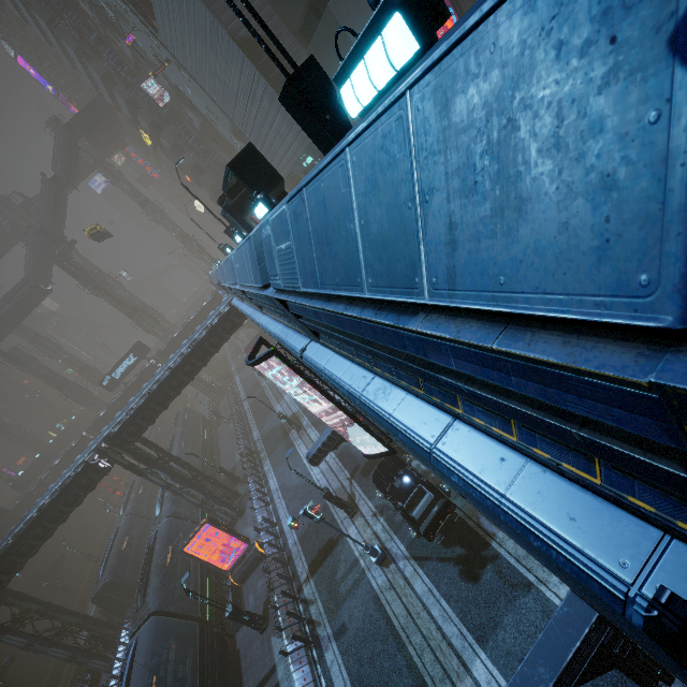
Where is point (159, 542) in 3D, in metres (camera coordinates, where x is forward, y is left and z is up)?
(25.70, 13.78, -14.90)

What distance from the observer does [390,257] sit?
1.84 meters

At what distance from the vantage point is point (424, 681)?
12.1 m

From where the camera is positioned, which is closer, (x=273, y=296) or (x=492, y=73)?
(x=492, y=73)

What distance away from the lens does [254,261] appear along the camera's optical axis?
6301mm

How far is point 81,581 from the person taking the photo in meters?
44.2

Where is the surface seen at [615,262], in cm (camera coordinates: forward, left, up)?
(85, -67, 20)

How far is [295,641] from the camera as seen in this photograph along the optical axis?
637 inches

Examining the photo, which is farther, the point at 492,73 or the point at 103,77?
the point at 103,77

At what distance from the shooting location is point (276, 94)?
20.3m

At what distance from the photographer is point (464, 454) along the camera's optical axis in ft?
8.76

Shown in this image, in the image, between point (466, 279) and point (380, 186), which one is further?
point (380, 186)

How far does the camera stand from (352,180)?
2.04m

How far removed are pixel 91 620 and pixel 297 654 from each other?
74.4 ft

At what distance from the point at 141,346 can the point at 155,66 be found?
1257 inches

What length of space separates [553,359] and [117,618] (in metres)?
44.4

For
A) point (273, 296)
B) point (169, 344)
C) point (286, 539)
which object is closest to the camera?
point (273, 296)

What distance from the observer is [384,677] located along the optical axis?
13.0 metres

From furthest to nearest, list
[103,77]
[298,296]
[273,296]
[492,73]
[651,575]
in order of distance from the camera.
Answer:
[103,77] → [273,296] → [298,296] → [651,575] → [492,73]

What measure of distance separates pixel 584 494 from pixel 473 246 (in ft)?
5.40

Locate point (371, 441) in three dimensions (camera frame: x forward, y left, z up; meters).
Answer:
(22.64, -1.87, -6.47)

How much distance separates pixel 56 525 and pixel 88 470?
401 centimetres

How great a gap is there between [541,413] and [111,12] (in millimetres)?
45264
